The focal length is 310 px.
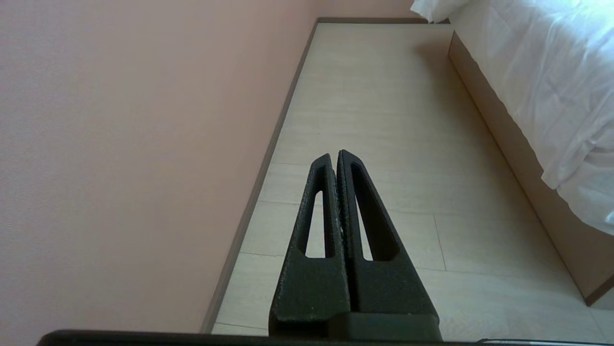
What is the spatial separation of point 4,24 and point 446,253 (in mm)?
909

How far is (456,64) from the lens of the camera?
1.661 m

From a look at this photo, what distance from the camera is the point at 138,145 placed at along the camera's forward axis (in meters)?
0.422

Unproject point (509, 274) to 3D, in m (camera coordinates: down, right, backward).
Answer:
(0.245, 0.507, -0.782)

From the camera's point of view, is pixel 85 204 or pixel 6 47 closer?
pixel 6 47

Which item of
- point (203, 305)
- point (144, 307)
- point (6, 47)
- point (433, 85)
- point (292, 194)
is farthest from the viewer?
point (433, 85)

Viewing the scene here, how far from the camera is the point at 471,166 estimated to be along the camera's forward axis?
1.093 meters

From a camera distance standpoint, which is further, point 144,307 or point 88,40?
point 144,307

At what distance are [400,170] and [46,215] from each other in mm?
978

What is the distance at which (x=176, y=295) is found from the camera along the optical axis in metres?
0.548

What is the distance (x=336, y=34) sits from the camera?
2.133m

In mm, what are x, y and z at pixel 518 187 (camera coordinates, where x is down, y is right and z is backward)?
(32, 686, -1010)

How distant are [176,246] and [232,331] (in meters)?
0.288

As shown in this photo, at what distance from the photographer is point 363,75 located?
5.417ft

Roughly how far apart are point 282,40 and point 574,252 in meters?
1.169

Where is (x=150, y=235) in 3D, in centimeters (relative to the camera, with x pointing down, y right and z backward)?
(8.6, -23.7, -46.3)

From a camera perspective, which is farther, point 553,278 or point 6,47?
point 553,278

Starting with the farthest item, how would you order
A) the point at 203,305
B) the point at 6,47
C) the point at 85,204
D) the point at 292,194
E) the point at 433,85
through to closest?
the point at 433,85 > the point at 292,194 > the point at 203,305 > the point at 85,204 > the point at 6,47

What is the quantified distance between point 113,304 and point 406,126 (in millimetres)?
1167

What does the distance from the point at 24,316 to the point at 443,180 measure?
3.443 ft

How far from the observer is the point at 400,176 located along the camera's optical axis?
1.065 metres

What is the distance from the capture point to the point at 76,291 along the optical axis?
0.333 metres

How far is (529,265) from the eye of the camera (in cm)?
79.8
